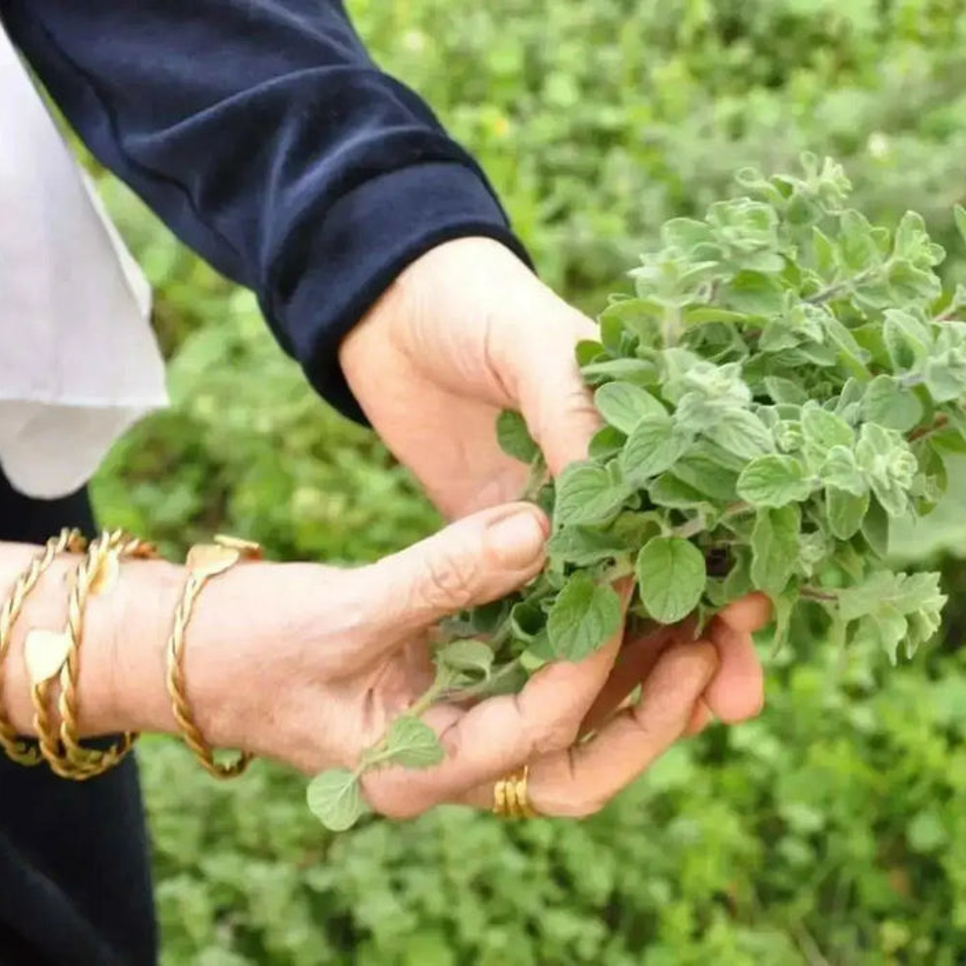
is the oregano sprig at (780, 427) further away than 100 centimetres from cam No.
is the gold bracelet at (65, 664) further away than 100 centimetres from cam No.
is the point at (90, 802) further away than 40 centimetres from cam Yes.
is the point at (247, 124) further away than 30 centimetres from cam Yes.
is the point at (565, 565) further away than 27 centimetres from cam Yes.
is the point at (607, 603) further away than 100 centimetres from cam No.
